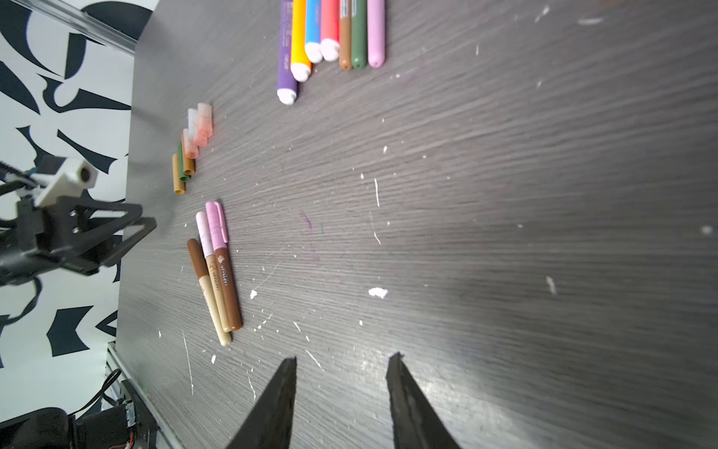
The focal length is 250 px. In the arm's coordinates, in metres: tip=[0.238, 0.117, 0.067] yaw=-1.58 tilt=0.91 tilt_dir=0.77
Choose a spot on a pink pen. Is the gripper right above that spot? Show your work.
Pink pen: at (380, 19)
Where the gripper would land: (411, 336)
Offset right in the image ≈ -0.008 m
Offset up in the image ≈ 0.177 m
Image right, in the arm's axes = (cos(yaw), sin(yaw)) = (cos(-1.58), sin(-1.58)) = (-0.009, -1.000)
Image up, in the arm's axes = (-sin(yaw), cos(yaw)) = (1.000, -0.009)
Move = offset right * image right + offset up * image up = -0.008 * (-0.009, -1.000) + 0.177 * (1.000, -0.009) = (0.177, 0.006) m
New position = tip + move = (0.238, 0.117) + (0.177, 0.006) = (0.415, 0.123) m
Distance to move = sqrt(0.177^2 + 0.006^2) = 0.177 m
Lined up (within 0.02 m)? 0.177 >= 0.02, so no
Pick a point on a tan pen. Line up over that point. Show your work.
Tan pen: at (193, 245)
Where the gripper would land: (411, 336)
Offset right in the image ≈ -0.279 m
Offset up in the image ≈ 0.057 m
Image right, in the arm's axes = (cos(yaw), sin(yaw)) = (cos(-1.58), sin(-1.58)) = (-0.009, -1.000)
Image up, in the arm's axes = (-sin(yaw), cos(yaw)) = (1.000, -0.009)
Move = offset right * image right + offset up * image up = -0.279 * (-0.009, -1.000) + 0.057 * (1.000, -0.009) = (0.060, 0.278) m
New position = tip + move = (0.238, 0.117) + (0.060, 0.278) = (0.298, 0.395) m
Distance to move = sqrt(0.060^2 + 0.278^2) = 0.284 m
Lined up before moving (within 0.02 m)? 0.284 >= 0.02, so no
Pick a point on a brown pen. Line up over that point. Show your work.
Brown pen: at (215, 216)
Where the gripper would land: (411, 336)
Offset right in the image ≈ -0.223 m
Offset up in the image ≈ 0.086 m
Image right, in the arm's axes = (cos(yaw), sin(yaw)) = (cos(-1.58), sin(-1.58)) = (-0.009, -1.000)
Image up, in the arm's axes = (-sin(yaw), cos(yaw)) = (1.000, -0.009)
Move = offset right * image right + offset up * image up = -0.223 * (-0.009, -1.000) + 0.086 * (1.000, -0.009) = (0.088, 0.222) m
New position = tip + move = (0.238, 0.117) + (0.088, 0.222) = (0.326, 0.339) m
Distance to move = sqrt(0.088^2 + 0.222^2) = 0.239 m
Lined up before moving (within 0.02 m)? 0.239 >= 0.02, so no
